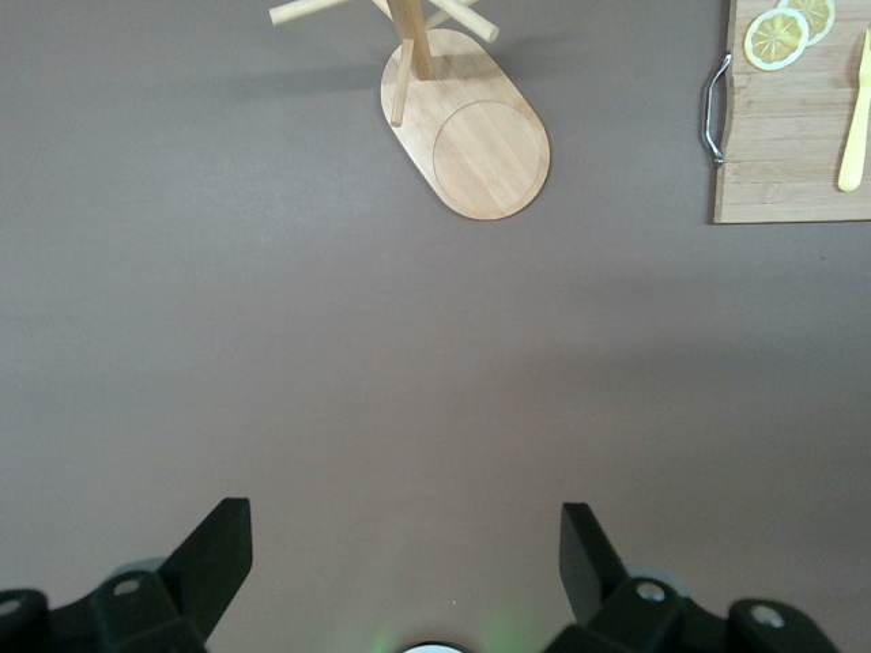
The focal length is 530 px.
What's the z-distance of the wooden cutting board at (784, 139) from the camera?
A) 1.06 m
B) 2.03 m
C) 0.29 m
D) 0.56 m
D
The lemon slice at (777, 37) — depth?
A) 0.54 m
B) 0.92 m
A
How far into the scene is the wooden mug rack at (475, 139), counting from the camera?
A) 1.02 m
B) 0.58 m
B
